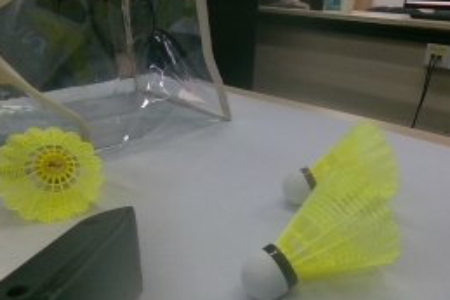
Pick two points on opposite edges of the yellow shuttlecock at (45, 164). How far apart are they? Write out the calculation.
Physical size ≈ 6.1 cm
Edge pixels: (43, 131), (50, 221)
Apparent size = √((50 − 43)² + (221 − 131)²) = 90 px
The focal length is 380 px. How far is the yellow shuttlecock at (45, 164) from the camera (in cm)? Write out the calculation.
Distance from the camera = focal length × physical size / apparent size = 380 × 6.1 / 90 = 25.8 cm
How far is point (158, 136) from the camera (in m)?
0.41
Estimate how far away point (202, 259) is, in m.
0.23
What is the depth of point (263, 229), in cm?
26.2
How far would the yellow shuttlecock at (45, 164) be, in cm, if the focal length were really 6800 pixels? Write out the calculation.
Distance from the camera = focal length × physical size / apparent size = 6800 × 6.1 / 90 = 460.9 cm
